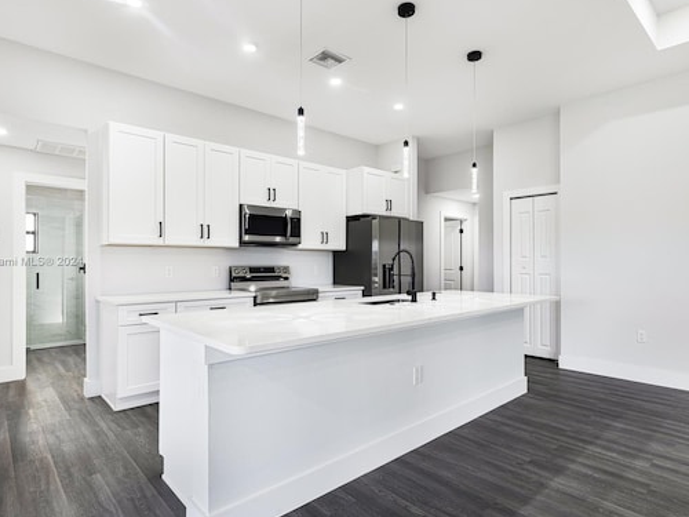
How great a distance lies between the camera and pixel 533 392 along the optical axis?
12.8 ft

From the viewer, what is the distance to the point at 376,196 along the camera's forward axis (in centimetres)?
560

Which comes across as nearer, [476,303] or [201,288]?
[476,303]

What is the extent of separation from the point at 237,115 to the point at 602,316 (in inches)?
180

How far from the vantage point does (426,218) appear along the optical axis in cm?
717

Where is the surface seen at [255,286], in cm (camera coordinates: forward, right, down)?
(462, -97, 30)

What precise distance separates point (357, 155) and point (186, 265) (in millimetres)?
3040

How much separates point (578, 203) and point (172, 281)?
4417mm

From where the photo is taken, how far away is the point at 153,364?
353cm

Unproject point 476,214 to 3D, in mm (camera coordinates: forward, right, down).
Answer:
(8249, 2573, -861)

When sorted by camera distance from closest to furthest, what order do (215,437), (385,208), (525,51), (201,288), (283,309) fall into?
(215,437) → (283,309) → (525,51) → (201,288) → (385,208)

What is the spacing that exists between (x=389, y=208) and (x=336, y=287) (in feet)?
4.50

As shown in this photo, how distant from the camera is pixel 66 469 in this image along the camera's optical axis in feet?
8.03

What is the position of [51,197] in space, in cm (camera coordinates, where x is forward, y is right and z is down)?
(585, -403, -83)

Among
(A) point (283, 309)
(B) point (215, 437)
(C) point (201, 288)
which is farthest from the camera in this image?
(C) point (201, 288)

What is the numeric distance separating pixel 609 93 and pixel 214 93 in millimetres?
4142

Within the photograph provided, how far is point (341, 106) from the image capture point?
15.9 feet

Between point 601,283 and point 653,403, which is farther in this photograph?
point 601,283

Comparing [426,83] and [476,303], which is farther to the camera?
[426,83]

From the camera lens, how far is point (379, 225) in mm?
5255

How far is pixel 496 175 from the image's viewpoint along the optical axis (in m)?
5.64

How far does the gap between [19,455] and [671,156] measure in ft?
19.0

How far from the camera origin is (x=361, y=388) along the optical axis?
244cm
